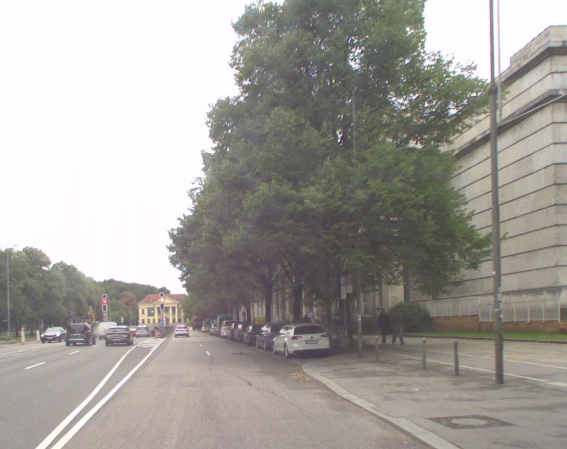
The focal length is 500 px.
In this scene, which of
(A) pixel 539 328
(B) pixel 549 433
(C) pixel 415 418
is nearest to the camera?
(B) pixel 549 433

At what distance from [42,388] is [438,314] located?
34831 millimetres

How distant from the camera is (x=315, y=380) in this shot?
41.8 ft

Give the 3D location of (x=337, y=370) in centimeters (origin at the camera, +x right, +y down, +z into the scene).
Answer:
(146, 406, 1412)

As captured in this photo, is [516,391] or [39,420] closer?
[39,420]

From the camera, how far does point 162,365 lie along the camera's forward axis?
17.0m

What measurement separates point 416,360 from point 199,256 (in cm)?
1016

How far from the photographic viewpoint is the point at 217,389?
10.8m

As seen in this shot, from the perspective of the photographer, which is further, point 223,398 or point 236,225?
point 236,225

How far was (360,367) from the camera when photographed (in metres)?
14.6

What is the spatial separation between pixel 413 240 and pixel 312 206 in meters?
6.75

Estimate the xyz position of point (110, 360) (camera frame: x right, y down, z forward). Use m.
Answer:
(-7.15, 5.42, 19.06)

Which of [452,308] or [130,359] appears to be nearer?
[130,359]

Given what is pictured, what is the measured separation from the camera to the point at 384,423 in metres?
7.28

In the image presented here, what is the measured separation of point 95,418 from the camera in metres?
7.16

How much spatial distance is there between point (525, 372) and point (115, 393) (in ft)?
30.2

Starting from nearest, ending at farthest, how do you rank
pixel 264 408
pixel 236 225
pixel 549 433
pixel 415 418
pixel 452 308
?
pixel 549 433 → pixel 415 418 → pixel 264 408 → pixel 236 225 → pixel 452 308

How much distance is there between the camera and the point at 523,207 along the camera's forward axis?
33.4 m

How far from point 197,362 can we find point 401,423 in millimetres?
12670

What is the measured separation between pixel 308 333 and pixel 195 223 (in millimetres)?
6720

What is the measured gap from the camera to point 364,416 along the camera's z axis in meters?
7.80

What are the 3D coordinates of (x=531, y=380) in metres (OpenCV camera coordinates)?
(4.92, 3.20, 10.97)

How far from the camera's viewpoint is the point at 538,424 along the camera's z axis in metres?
6.78
